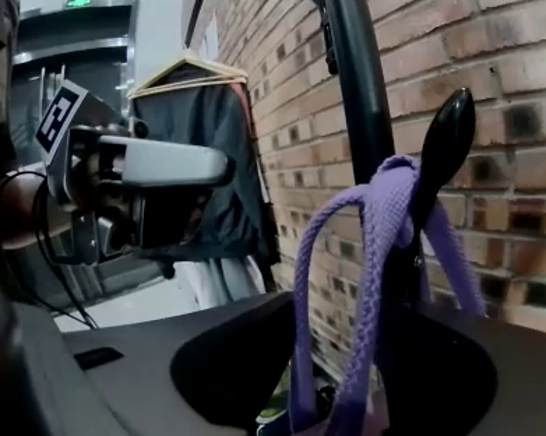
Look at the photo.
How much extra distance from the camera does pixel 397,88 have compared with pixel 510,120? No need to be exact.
~0.12 m
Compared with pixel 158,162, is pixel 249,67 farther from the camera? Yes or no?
Yes
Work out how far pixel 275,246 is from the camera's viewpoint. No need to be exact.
~0.85 m
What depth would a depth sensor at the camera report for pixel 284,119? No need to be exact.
~0.57 m
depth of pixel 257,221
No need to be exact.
~0.76 m
